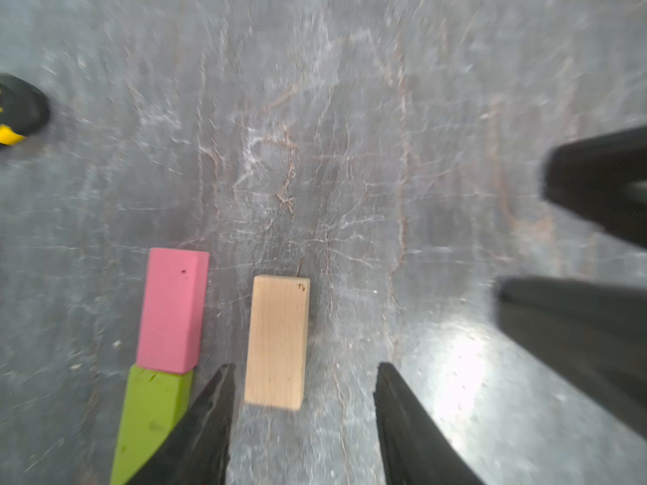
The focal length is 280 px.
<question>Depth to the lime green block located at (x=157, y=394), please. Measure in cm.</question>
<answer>About 14.8 cm.</answer>
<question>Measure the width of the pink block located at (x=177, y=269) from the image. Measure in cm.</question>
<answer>About 3.2 cm.</answer>
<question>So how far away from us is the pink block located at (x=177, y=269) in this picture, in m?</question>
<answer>About 0.153 m.</answer>
